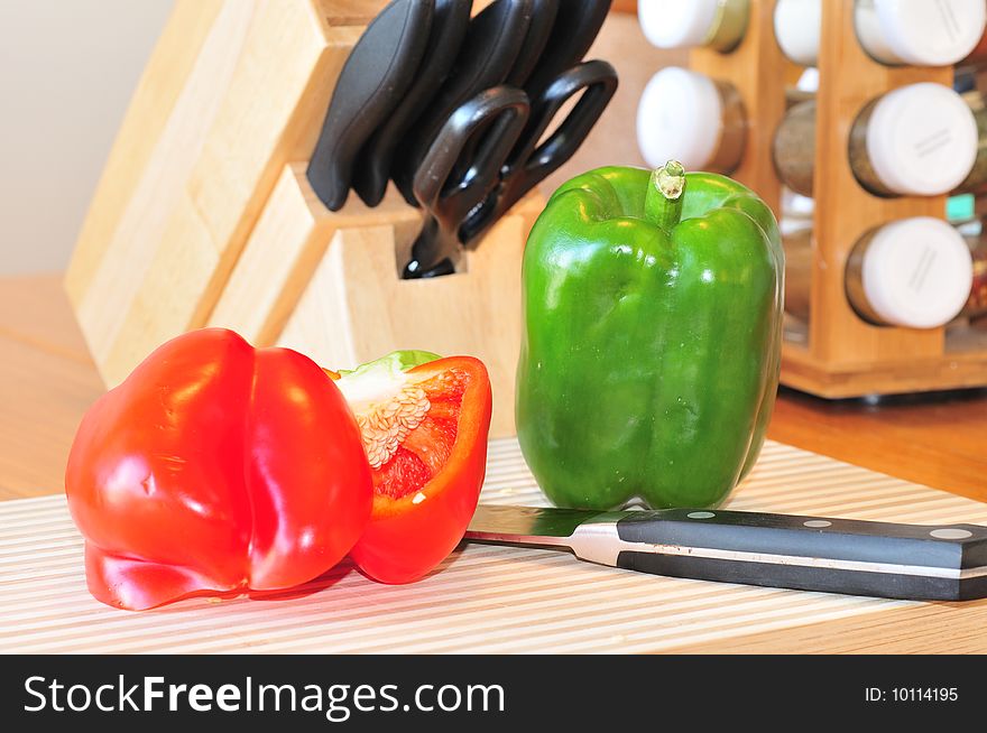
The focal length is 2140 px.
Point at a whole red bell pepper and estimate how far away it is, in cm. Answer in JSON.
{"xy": [215, 474], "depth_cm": 61.4}
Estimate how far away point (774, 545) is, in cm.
62.6
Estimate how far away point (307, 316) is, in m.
0.804
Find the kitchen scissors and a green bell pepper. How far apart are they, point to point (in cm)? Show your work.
Kitchen scissors: at (499, 159), depth ≈ 73.9 cm
Green bell pepper: at (647, 336), depth ≈ 69.5 cm
Difference in the image plane ≈ 7.8 cm
Depth difference = 73.9 - 69.5 = 4.4 cm
Total distance = √(difference in the image plane² + depth difference²) = √(7.8² + 4.4²) = 9.0 cm
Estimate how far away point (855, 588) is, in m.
0.617
